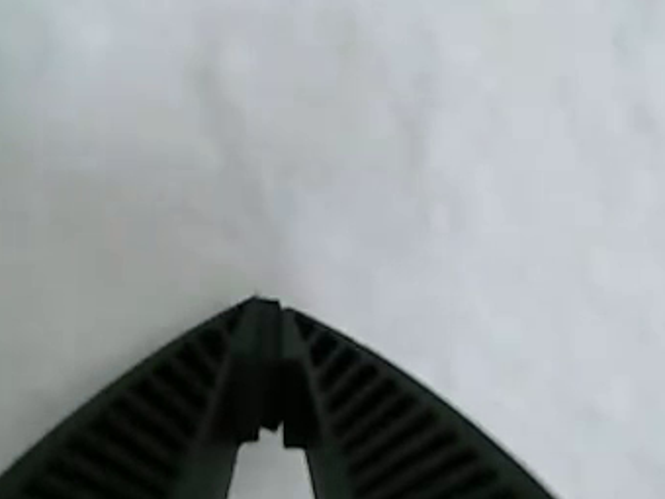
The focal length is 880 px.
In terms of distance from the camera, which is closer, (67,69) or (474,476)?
(474,476)

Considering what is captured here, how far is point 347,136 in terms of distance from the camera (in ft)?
0.395

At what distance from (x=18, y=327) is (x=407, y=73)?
0.217 feet

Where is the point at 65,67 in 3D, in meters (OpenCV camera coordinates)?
(-0.037, -0.025, 0.120)

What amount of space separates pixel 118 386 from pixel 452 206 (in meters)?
0.050

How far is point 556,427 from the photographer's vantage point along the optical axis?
12.8 centimetres

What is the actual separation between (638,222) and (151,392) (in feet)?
0.225

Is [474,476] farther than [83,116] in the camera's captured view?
No

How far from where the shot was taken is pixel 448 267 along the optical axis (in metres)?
0.124

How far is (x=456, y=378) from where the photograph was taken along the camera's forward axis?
12.7cm

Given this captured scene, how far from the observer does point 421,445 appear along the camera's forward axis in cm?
10.0

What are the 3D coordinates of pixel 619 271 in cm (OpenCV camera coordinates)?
(4.0, 0.3, 12.3)

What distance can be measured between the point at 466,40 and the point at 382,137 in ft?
0.056

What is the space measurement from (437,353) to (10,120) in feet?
0.223

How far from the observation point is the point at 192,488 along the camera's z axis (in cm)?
9.6

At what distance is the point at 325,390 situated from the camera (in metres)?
0.109

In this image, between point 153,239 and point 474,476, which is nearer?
point 474,476

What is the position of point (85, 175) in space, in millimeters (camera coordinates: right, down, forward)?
(-35, -10, 123)

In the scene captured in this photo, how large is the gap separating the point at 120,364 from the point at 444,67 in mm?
63

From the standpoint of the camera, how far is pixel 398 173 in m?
0.121

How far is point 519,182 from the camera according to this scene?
0.397 feet
